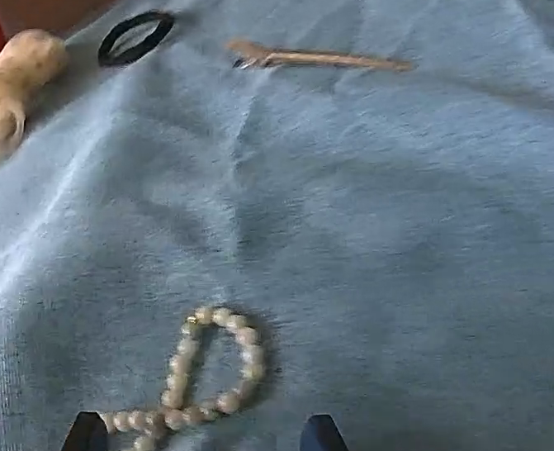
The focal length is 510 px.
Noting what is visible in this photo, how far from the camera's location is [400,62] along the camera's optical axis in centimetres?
20.2

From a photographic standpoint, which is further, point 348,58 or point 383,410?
point 348,58

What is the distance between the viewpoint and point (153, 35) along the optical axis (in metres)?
0.268

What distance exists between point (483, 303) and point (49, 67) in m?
0.268

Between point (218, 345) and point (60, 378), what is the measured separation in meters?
0.056

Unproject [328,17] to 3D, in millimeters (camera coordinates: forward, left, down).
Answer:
(244, -29, -106)

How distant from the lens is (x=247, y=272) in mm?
159

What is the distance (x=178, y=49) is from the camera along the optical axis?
263 millimetres

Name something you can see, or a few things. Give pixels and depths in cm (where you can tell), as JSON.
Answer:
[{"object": "metal hair clip", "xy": [317, 57], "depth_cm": 21.9}, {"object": "pearl bracelet", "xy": [257, 359]}]

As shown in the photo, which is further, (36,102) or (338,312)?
(36,102)

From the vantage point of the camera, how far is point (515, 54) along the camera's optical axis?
17.8 cm

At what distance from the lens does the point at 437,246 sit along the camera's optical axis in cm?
14.7

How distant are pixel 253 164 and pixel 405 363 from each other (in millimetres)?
94

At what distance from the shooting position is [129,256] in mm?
173

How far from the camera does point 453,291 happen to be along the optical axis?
5.40 inches

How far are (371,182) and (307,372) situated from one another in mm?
67

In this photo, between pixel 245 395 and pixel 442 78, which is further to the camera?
pixel 442 78

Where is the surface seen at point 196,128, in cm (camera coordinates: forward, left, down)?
(21.2, 3.4, -4.2)
